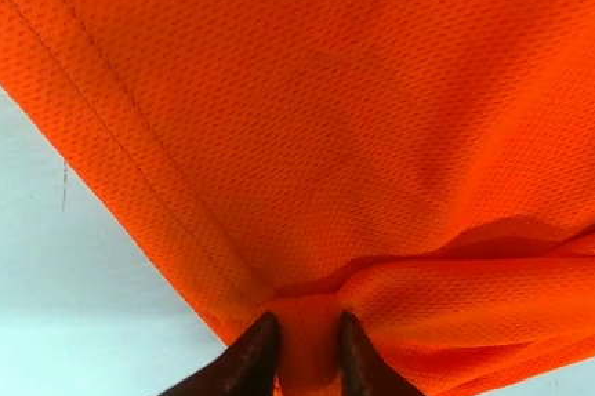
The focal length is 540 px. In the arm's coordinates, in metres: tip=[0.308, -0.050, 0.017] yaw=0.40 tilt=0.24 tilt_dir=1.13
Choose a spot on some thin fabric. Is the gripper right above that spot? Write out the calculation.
Thin fabric: at (439, 133)
Spot straight below the gripper: (306, 322)
Error right in the picture ≈ 0.029 m
Error up in the picture ≈ 0.055 m
Picture right, in the arm's axes = (cos(yaw), sin(yaw)) = (cos(0.40), sin(0.40)) = (0.921, 0.389)
Picture up, in the arm's axes = (-sin(yaw), cos(yaw)) = (-0.389, 0.921)
Move = error right × picture right + error up × picture up = 0.029 × (0.921, 0.389) + 0.055 × (-0.389, 0.921) = (0.005, 0.062) m
Goal = tip + move = (0.308, -0.050) + (0.005, 0.062) = (0.313, 0.012) m
Distance to move = √(0.005² + 0.062²) = 0.062 m
Lined up (within 0.02 m)? 0.062 ≥ 0.02, so no
